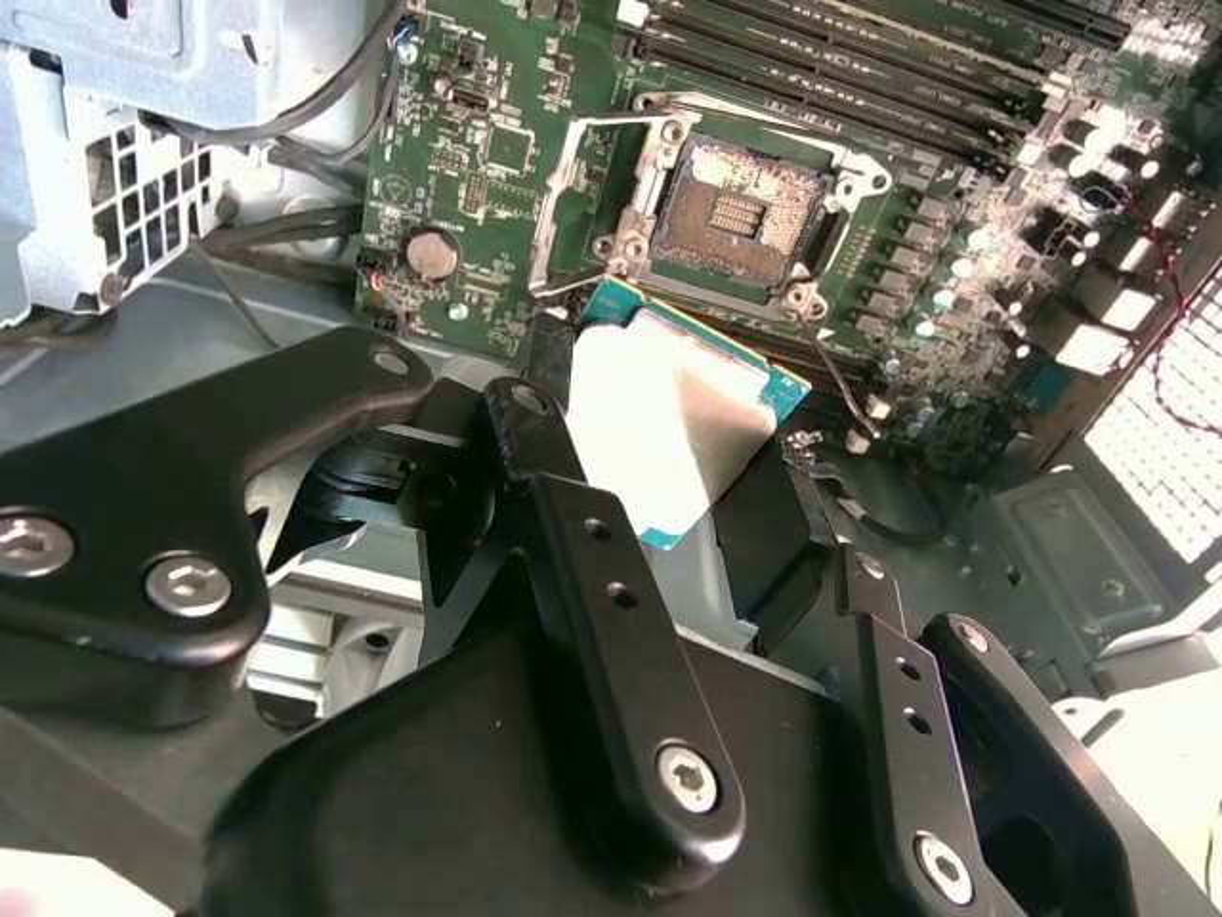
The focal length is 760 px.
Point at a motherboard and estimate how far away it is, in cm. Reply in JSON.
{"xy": [930, 201], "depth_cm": 28.7}
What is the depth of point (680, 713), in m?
0.066
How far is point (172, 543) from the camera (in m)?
0.065
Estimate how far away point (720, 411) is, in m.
0.142
